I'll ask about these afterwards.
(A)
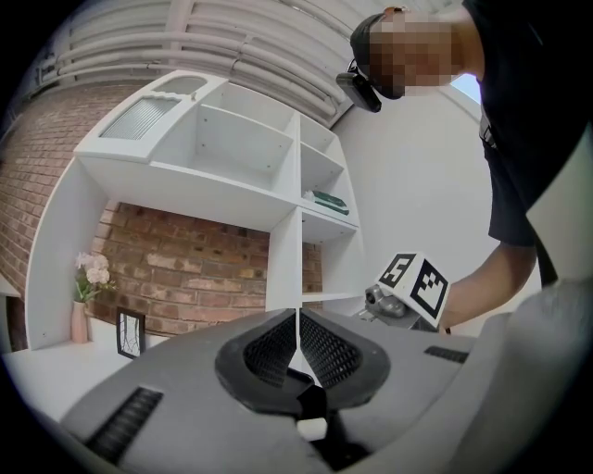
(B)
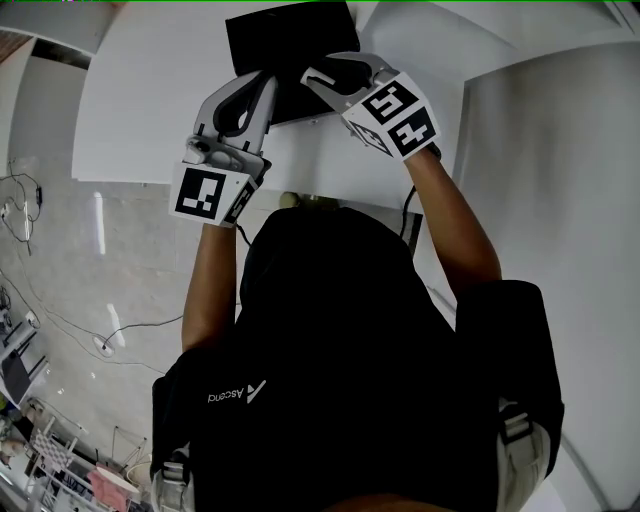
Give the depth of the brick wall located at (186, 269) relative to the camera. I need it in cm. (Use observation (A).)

Close to 40.0cm.

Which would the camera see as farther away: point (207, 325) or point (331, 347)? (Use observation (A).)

The more distant is point (207, 325).

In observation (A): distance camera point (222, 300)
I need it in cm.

43.3cm or so.

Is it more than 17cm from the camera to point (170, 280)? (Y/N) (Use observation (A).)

Y

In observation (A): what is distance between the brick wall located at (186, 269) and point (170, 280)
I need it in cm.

I get 6.8cm.

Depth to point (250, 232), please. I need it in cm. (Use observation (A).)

Somewhere near 57.1cm.

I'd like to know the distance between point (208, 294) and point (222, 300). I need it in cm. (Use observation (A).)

Around 5.5cm.

